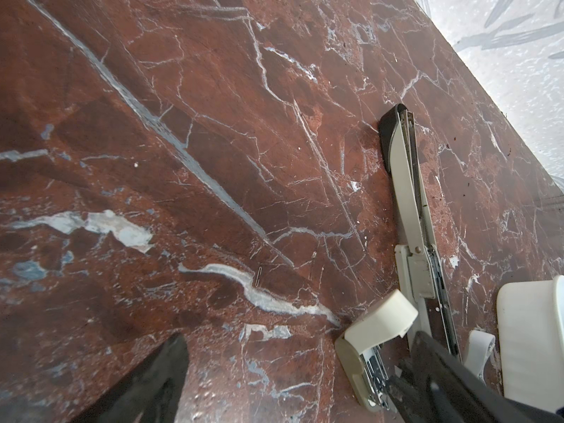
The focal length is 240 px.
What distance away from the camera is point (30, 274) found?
0.384 feet

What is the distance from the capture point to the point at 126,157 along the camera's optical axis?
0.143 m

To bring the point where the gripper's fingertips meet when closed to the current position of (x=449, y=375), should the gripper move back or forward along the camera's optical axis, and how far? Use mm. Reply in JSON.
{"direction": "back", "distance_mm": 27}

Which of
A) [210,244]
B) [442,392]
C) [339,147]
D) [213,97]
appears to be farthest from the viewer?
[339,147]

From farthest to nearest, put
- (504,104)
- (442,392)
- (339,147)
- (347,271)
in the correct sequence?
(504,104), (339,147), (347,271), (442,392)

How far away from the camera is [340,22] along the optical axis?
0.863 feet

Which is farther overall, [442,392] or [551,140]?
[551,140]

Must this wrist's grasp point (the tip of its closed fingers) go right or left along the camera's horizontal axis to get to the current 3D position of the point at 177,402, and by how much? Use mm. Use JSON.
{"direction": "left", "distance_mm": 44}

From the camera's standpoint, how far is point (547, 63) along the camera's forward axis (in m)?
0.409

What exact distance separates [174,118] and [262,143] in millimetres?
61

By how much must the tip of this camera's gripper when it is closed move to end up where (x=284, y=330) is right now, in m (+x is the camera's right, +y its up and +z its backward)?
(-0.003, -0.027, -0.072)

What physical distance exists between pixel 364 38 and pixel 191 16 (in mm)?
204

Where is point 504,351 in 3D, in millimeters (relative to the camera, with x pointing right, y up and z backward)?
(281, -165, -279)

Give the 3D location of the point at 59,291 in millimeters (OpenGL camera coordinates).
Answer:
(-105, -35, -120)

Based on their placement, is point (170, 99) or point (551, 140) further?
point (551, 140)

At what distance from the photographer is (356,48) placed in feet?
0.880

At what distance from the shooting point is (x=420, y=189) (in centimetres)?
23.0

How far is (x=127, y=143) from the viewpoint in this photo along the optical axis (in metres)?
0.145

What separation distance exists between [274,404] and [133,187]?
152mm

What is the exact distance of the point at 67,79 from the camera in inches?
5.43

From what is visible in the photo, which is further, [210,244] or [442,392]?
[210,244]

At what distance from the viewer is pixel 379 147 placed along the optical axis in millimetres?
254

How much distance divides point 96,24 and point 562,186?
1.023 m

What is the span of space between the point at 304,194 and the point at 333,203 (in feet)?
0.101

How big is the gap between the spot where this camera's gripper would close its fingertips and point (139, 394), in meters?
0.052

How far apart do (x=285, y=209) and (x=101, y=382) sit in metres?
0.135

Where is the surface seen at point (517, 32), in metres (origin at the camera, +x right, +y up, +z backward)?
(0.419, 0.297, -0.388)
